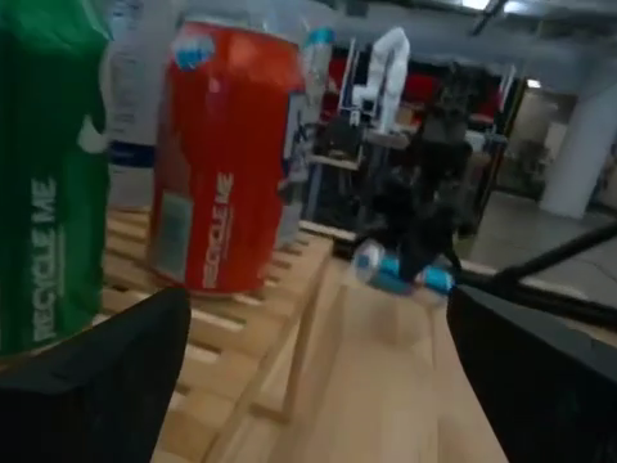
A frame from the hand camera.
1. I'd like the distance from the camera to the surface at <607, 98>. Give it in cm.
456.5 centimetres.
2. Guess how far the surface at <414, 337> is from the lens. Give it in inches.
It's roughly 22.0 inches from the lens.
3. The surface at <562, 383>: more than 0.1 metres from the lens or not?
No
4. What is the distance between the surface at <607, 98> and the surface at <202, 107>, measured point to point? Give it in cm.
Best guess: 563.0 centimetres.
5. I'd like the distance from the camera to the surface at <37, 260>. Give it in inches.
The depth is 4.9 inches.
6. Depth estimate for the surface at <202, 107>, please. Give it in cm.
The surface at <202, 107> sits about 16.8 centimetres away.
